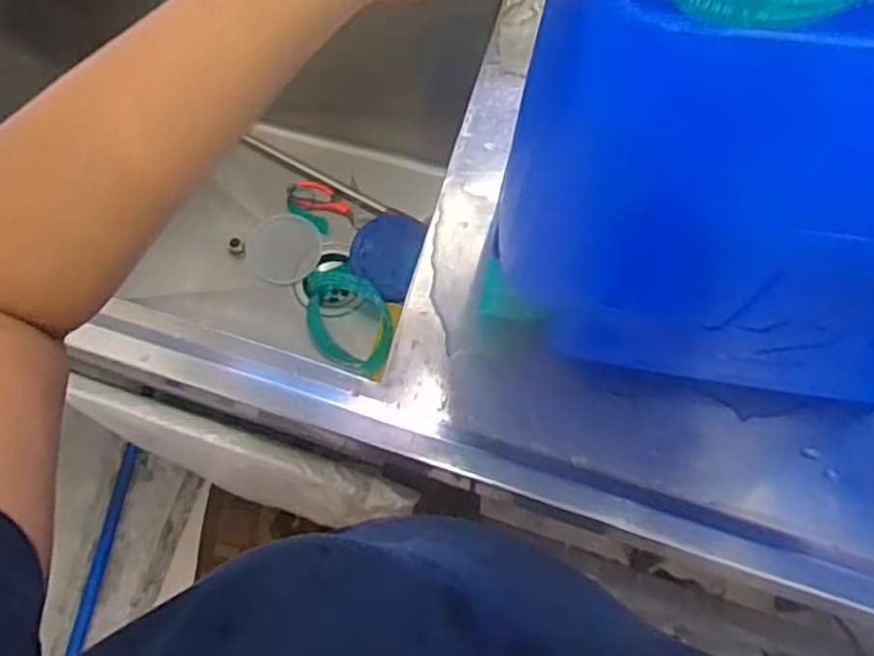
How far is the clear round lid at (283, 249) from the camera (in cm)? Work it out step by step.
Edges: (244, 250), (322, 250)
Actual span across the view ≈ 11.5 cm
Apparent span = 322 − 244 = 78 px
Focal length ≈ 730 px
Distance = focal length × actual span / apparent span = 730 × 11.5 / 78 = 107.6 cm
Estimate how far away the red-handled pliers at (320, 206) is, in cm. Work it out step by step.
Edges: (289, 185), (352, 225)
Actual span across the view ≈ 11.6 cm
Apparent span = √((352 − 289)² + (225 − 185)²) = 75 px
Distance = focal length × actual span / apparent span = 730 × 11.6 / 75 = 112.9 cm
